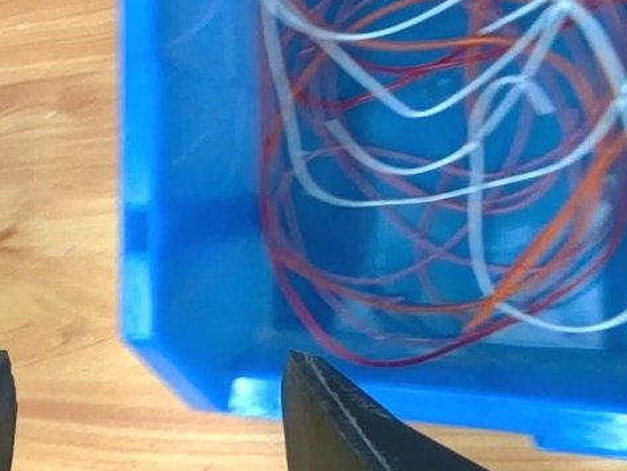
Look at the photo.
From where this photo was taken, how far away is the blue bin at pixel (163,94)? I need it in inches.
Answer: I'd estimate 9.3 inches.
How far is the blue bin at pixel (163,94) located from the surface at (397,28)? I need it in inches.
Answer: I get 4.1 inches.
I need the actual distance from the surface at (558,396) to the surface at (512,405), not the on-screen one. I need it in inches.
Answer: Looks like 0.6 inches.
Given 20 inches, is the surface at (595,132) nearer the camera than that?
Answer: Yes.
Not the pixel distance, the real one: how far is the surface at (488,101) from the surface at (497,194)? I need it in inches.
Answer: 1.3 inches or so.
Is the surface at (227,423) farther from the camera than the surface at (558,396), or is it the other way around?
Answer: The surface at (227,423) is further away.
